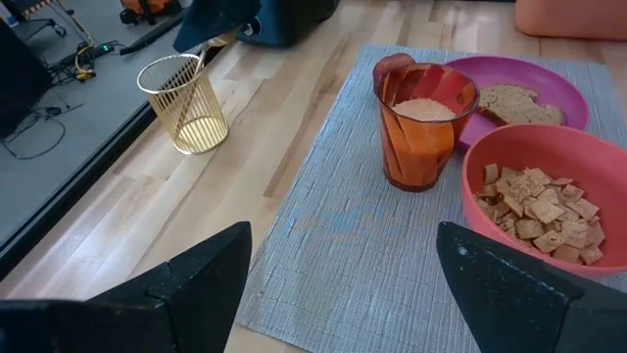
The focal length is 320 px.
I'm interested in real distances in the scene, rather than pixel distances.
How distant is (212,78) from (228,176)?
0.232 m

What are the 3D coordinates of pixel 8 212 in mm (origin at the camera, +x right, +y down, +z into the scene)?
(-1526, 162, 1558)

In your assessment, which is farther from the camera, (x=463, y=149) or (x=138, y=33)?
(x=138, y=33)

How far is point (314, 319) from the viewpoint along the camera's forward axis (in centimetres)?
27.9

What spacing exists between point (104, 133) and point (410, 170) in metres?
2.084

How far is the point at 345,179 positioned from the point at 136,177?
273 millimetres

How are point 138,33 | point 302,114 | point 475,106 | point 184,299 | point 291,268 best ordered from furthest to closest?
point 138,33
point 302,114
point 291,268
point 475,106
point 184,299

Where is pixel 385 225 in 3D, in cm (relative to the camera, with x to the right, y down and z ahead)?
(7.2, 4.7, 33.0)

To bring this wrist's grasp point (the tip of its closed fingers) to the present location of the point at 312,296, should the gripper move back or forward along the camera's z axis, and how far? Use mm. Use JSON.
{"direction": "forward", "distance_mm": 182}

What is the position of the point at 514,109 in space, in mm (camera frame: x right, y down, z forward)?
(250, -88, 396)

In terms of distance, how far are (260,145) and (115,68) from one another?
2546 millimetres

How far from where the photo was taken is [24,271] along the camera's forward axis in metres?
0.344

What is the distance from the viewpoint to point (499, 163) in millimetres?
323

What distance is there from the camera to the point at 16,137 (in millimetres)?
1949

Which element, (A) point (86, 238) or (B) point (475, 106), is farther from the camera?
(A) point (86, 238)

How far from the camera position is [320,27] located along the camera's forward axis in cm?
61.8

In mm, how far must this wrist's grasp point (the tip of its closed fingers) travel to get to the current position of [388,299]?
202

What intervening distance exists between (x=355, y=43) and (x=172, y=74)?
0.323m

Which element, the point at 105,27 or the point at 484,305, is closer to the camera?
the point at 484,305

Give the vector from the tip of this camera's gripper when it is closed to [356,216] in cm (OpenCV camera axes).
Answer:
(3.2, 2.0, 23.1)

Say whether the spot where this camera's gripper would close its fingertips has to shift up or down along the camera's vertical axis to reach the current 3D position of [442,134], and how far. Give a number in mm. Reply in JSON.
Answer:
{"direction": "up", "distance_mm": 58}

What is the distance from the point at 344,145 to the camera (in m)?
0.409

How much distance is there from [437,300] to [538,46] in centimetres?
46.7

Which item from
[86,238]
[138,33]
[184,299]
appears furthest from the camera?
[138,33]

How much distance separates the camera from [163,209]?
1.236ft

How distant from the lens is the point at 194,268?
7.1cm

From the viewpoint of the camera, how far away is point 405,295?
283 millimetres
